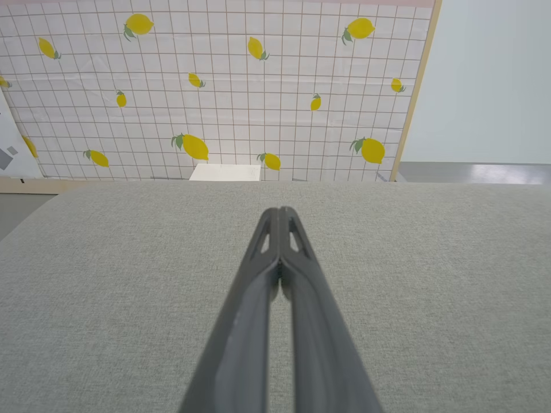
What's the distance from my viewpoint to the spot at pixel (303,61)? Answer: Approx. 77.0 centimeters.
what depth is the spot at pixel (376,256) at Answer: Approx. 30.1 centimeters.
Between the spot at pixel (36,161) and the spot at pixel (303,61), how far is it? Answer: Approx. 97.1 centimeters.
